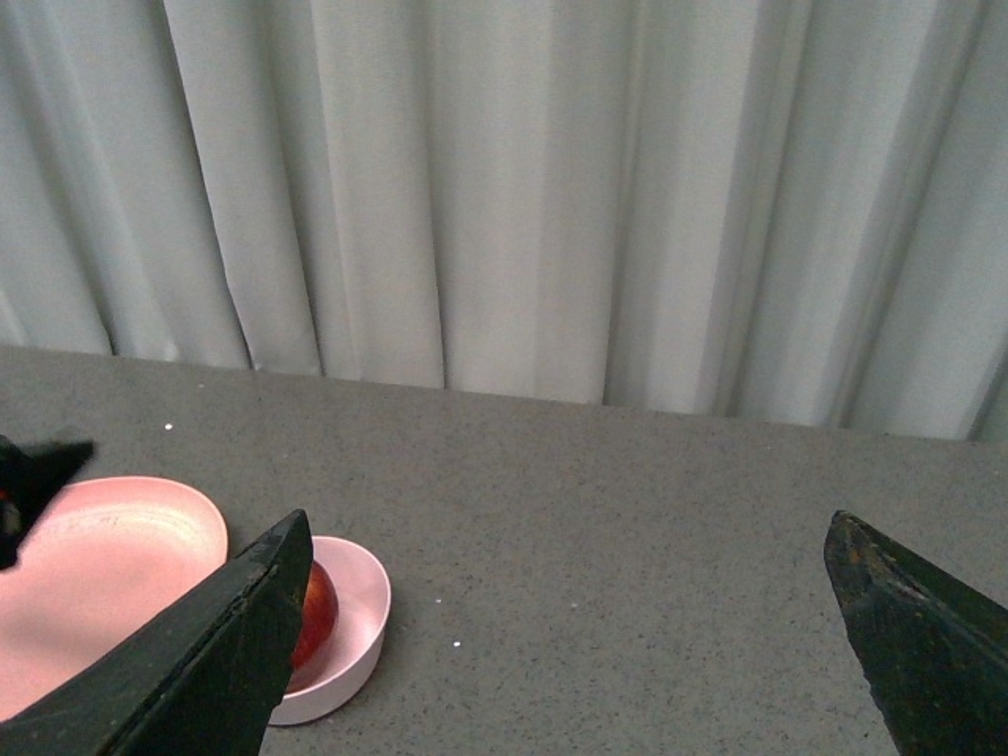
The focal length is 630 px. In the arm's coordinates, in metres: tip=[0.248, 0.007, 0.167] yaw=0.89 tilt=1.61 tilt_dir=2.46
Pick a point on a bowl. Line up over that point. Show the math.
Bowl: pixel (359, 605)
Spot straight below the gripper: below the picture
Offset right in the picture ≈ -0.116 m
Offset up in the picture ≈ 0.233 m
Picture right, in the arm's axes = (cos(yaw), sin(yaw)) = (cos(0.89), sin(0.89)) = (0.629, 0.777)
Picture up, in the arm's axes = (-sin(yaw), cos(yaw)) = (-0.777, 0.629)
Move = offset right × picture right + offset up × picture up = -0.116 × (0.629, 0.777) + 0.233 × (-0.777, 0.629) = (-0.254, 0.056) m
Target = tip + move = (0.248, 0.007) + (-0.254, 0.056) = (-0.006, 0.063) m
Length of the move = √((-0.254)² + 0.056²) = 0.260 m
Lined up before the move (within 0.02 m)? 0.260 ≥ 0.02, so no
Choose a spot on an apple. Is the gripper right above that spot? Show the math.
Apple: pixel (317, 611)
Spot straight below the gripper: below the picture
Offset right in the picture ≈ -0.124 m
Offset up in the picture ≈ 0.184 m
Picture right, in the arm's axes = (cos(yaw), sin(yaw)) = (cos(0.89), sin(0.89)) = (0.629, 0.777)
Picture up, in the arm's axes = (-sin(yaw), cos(yaw)) = (-0.777, 0.629)
Move = offset right × picture right + offset up × picture up = -0.124 × (0.629, 0.777) + 0.184 × (-0.777, 0.629) = (-0.221, 0.019) m
Target = tip + move = (0.248, 0.007) + (-0.221, 0.019) = (0.027, 0.026) m
Length of the move = √((-0.221)² + 0.019²) = 0.222 m
Lined up (within 0.02 m)? 0.222 ≥ 0.02, so no
